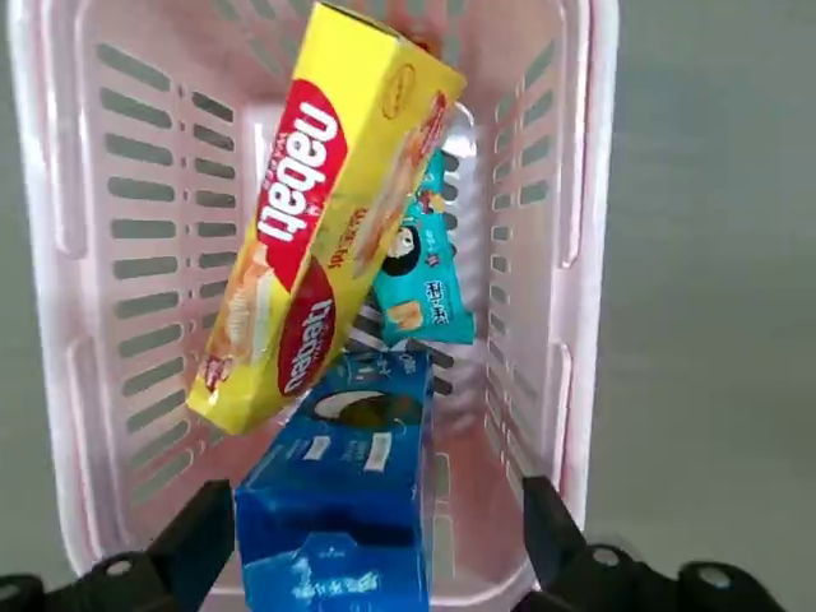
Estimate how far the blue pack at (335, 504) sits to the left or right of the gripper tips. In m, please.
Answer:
0.015 m left
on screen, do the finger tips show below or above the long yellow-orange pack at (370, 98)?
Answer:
Below
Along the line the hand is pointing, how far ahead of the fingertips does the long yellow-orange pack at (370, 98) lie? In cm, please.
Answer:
Roughly 4.3 cm
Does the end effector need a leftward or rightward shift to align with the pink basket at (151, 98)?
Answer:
Left
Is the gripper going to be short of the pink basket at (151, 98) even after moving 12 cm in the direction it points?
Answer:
No
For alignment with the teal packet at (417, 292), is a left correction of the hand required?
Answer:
No
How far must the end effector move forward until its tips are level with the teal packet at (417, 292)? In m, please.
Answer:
Roughly 0.135 m
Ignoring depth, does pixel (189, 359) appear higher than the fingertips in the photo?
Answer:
Yes
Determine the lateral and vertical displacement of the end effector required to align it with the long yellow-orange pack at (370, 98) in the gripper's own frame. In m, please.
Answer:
0.006 m left; 0.129 m up
